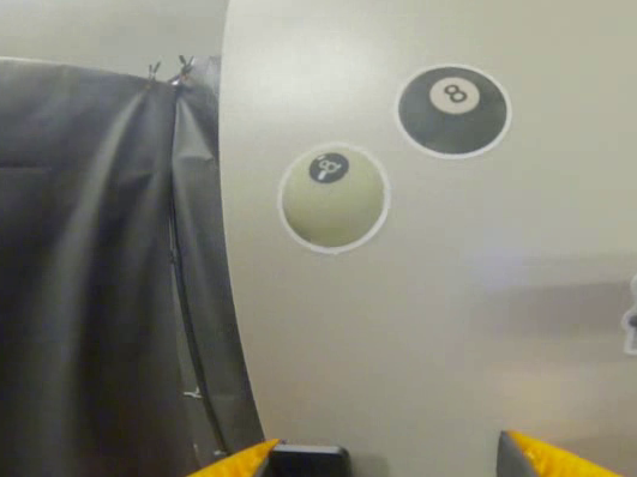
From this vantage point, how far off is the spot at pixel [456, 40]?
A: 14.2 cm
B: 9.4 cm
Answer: A: 14.2 cm
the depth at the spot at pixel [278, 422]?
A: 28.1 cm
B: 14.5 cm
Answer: B: 14.5 cm
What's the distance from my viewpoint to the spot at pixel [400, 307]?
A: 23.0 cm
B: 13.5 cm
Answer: B: 13.5 cm
